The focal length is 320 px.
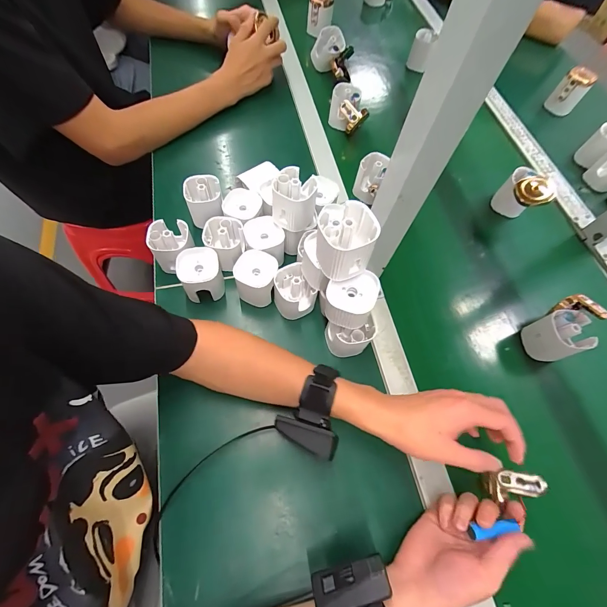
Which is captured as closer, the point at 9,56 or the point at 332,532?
the point at 332,532

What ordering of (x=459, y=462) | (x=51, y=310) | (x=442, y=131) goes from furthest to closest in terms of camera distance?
(x=459, y=462) → (x=442, y=131) → (x=51, y=310)

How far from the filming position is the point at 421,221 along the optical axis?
1.635 feet

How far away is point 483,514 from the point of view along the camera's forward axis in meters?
0.312

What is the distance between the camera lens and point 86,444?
0.273m

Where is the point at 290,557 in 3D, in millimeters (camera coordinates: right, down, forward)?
(-14, 274, 343)

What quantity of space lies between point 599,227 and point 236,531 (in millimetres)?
723

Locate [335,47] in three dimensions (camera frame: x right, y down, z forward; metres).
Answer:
(0.069, -0.553, 0.682)

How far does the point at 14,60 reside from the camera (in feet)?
1.357

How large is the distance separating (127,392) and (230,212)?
375 millimetres

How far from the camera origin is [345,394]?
334mm

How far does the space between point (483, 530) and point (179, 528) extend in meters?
0.313

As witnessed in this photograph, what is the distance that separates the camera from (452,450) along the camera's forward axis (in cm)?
30.2

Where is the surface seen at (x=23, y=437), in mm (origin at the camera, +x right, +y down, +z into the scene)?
(-184, 88, 204)

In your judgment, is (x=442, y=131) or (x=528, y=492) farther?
(x=528, y=492)

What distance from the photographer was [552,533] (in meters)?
0.470

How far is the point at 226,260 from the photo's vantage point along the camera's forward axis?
45.2 centimetres

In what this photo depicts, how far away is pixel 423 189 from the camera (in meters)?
0.330

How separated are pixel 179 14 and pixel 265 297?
81.9 cm

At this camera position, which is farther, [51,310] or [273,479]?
[273,479]

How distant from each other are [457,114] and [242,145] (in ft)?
1.745

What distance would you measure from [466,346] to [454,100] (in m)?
0.456

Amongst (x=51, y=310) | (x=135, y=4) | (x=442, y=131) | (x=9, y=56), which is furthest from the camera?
(x=135, y=4)
